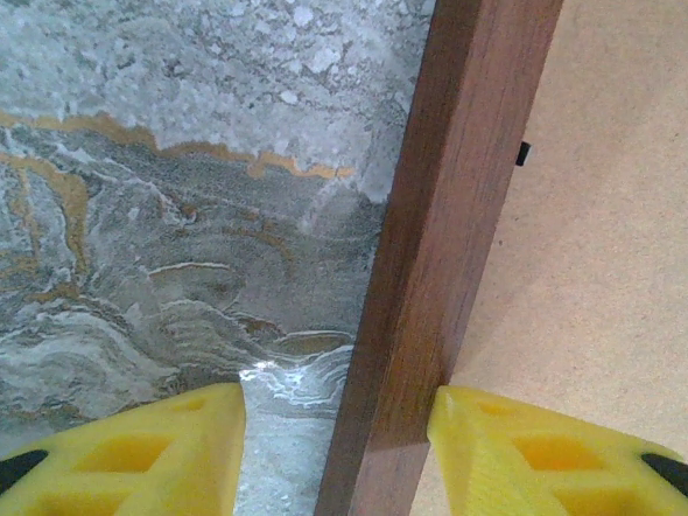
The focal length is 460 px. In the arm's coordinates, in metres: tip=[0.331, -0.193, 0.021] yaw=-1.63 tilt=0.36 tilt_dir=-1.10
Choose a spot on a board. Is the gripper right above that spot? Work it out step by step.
Board: pixel (609, 248)
Where the gripper would land: (341, 408)
Gap right in the image ≈ 0.070 m
Gap up in the image ≈ 0.026 m
Image right, in the arm's axes = (cos(yaw), sin(yaw)) = (cos(-1.63), sin(-1.63)) = (-0.059, -0.998)
Image up, in the arm's axes = (-sin(yaw), cos(yaw)) = (0.998, -0.059)
Move = gap right * image right + gap up * image up = 0.070 * (-0.059, -0.998) + 0.026 * (0.998, -0.059) = (0.022, -0.071) m
New position = tip + move = (0.331, -0.193) + (0.022, -0.071) = (0.353, -0.264) m
Length of the move = sqrt(0.022^2 + (-0.071)^2) = 0.074 m
Lined up (within 0.02 m)? 0.074 >= 0.02, so no
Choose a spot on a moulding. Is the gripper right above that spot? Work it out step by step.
Moulding: pixel (458, 188)
Where the gripper would land: (341, 408)
Gap right in the image ≈ 0.018 m
Gap up in the image ≈ 0.045 m
Image right, in the arm's axes = (cos(yaw), sin(yaw)) = (cos(-1.63), sin(-1.63)) = (-0.059, -0.998)
Image up, in the arm's axes = (-sin(yaw), cos(yaw)) = (0.998, -0.059)
Move = gap right * image right + gap up * image up = 0.018 * (-0.059, -0.998) + 0.045 * (0.998, -0.059) = (0.044, -0.021) m
New position = tip + move = (0.331, -0.193) + (0.044, -0.021) = (0.375, -0.214) m
Length of the move = sqrt(0.044^2 + (-0.021)^2) = 0.049 m
Lined up (within 0.02 m)? 0.049 >= 0.02, so no
